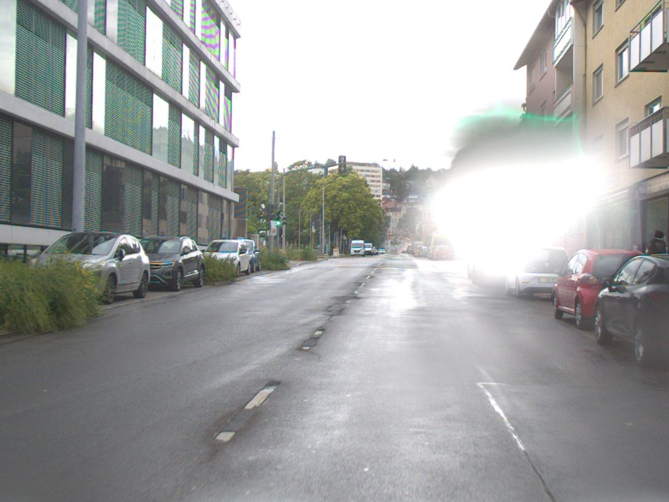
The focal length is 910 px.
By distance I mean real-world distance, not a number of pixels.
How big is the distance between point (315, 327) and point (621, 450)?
10.1 m

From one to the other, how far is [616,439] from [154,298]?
19.5 meters

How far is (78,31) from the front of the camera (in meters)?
32.3

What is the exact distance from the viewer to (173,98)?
45.2 metres

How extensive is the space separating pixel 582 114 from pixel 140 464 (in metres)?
34.5

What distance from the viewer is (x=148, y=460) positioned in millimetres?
6537

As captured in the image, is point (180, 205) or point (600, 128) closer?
point (600, 128)

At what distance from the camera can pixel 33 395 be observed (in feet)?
30.8

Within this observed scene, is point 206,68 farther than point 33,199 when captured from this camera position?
Yes

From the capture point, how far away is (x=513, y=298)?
25.8 metres

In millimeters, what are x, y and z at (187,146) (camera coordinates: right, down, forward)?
(-7796, -5302, 49088)

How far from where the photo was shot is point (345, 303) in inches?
899

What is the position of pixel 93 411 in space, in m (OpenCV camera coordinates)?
(-2.16, 1.38, 8.47)

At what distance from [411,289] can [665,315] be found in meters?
19.0

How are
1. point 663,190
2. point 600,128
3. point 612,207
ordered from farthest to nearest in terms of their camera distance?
point 600,128, point 612,207, point 663,190

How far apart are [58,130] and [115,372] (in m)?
21.5

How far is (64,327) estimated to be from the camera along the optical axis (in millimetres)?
16776

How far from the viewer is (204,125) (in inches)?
2065

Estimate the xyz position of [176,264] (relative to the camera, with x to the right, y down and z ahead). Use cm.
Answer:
(-462, 38, 2729)

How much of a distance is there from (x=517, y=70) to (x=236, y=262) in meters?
26.5

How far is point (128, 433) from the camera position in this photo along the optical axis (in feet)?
24.3

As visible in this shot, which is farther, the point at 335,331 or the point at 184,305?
the point at 184,305

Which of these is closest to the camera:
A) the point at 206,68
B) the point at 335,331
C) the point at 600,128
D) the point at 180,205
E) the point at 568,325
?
the point at 335,331
